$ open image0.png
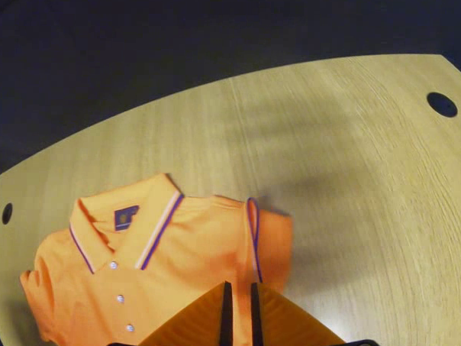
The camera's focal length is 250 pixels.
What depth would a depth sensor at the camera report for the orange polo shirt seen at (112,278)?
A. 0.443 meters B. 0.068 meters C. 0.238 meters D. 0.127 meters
C
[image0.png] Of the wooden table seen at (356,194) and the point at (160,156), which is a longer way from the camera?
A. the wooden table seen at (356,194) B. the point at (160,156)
B
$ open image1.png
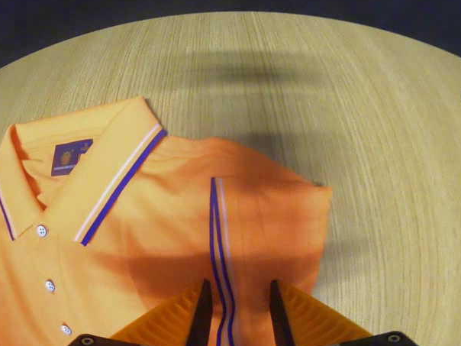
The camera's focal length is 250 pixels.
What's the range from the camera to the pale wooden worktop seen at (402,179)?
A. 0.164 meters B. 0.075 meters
A
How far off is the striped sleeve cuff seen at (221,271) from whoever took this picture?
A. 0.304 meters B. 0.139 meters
B
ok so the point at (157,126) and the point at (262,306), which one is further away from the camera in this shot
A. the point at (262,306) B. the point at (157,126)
B
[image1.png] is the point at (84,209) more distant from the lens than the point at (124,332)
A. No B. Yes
B
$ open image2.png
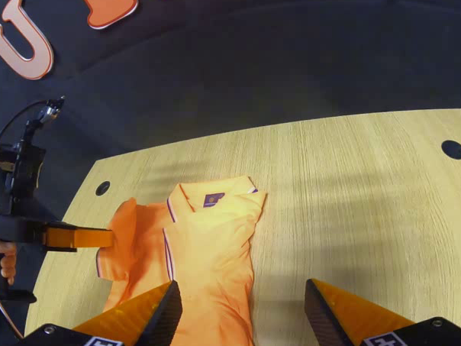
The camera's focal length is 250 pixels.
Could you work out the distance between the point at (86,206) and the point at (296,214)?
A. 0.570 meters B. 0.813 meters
A
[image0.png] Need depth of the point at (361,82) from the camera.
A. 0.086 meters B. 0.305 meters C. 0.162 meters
B
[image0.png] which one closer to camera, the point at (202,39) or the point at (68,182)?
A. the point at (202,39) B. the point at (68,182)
A
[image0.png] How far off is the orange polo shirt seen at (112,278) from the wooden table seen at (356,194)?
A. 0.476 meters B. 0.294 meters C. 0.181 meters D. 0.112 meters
B
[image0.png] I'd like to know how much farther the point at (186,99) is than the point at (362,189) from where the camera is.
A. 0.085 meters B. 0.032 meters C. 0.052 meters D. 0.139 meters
D
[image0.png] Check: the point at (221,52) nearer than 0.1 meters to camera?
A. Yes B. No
B
